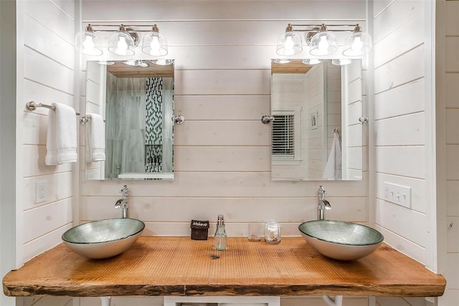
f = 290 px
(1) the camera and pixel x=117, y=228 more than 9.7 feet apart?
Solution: nope
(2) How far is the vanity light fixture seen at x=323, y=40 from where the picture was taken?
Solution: 5.5 feet
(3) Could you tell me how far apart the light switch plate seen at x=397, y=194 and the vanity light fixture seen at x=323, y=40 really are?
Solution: 3.1 feet
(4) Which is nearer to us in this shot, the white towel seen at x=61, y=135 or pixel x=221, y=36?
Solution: the white towel seen at x=61, y=135
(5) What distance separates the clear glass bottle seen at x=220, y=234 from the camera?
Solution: 5.2 feet
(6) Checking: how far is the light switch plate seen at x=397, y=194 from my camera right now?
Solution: 5.1 feet
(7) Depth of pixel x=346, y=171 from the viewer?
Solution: 5.8 feet
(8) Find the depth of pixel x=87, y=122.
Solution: 5.8 feet
